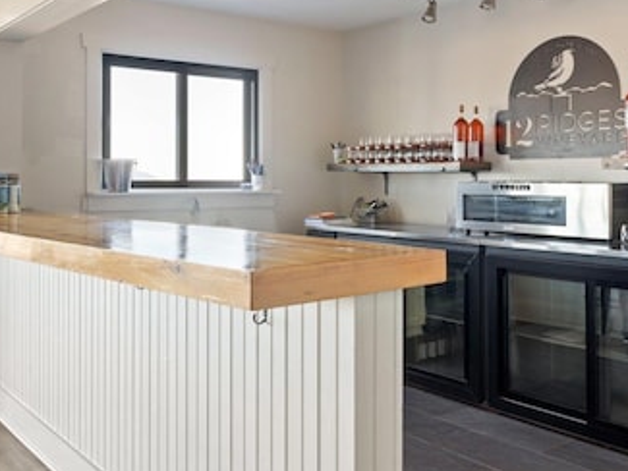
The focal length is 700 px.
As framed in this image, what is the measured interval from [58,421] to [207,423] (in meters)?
1.27

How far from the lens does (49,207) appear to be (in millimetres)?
4346

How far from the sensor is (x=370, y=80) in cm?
543

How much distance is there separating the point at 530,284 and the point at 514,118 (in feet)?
3.82

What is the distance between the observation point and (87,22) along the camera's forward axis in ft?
14.4

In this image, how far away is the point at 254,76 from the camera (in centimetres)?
524

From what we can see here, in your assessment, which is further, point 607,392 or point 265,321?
point 607,392

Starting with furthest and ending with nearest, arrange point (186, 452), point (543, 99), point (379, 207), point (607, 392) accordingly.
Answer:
point (379, 207), point (543, 99), point (607, 392), point (186, 452)

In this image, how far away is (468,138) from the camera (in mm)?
4531

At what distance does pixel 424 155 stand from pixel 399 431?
3257 millimetres

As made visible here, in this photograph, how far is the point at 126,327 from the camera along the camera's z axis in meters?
2.50

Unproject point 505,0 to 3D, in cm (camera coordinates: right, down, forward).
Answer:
(122, -150, 439)

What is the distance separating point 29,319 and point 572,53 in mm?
3305

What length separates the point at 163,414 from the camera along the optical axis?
2307 mm

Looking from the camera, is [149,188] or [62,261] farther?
[149,188]

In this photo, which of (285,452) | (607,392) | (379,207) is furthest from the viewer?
(379,207)

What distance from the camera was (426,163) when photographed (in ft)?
15.5

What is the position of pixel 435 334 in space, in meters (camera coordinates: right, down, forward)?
(0.75, 0.61, 4.42)

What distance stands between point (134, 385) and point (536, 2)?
3299 millimetres

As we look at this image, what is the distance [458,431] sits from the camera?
369 cm

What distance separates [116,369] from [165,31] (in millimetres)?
2873

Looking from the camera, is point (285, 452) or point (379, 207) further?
point (379, 207)

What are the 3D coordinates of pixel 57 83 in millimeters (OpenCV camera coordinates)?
(-1608, -951, 4302)
